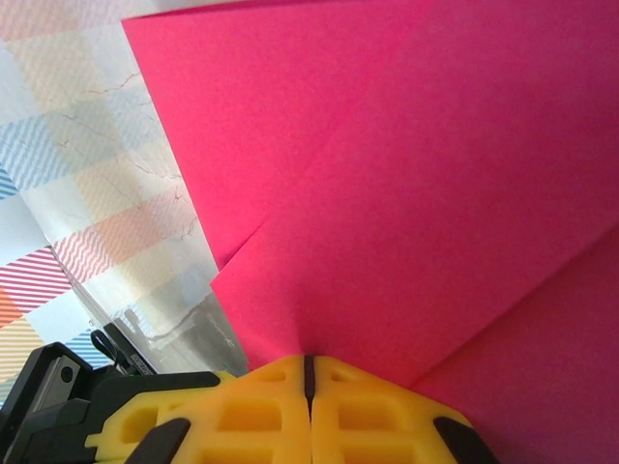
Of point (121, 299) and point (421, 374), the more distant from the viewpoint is point (121, 299).
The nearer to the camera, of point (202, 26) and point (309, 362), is point (202, 26).
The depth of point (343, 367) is 8.1 cm.
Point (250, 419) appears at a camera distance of 7.1 cm.
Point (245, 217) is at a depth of 7.7 cm.
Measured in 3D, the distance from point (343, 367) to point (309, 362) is 0.8 cm.
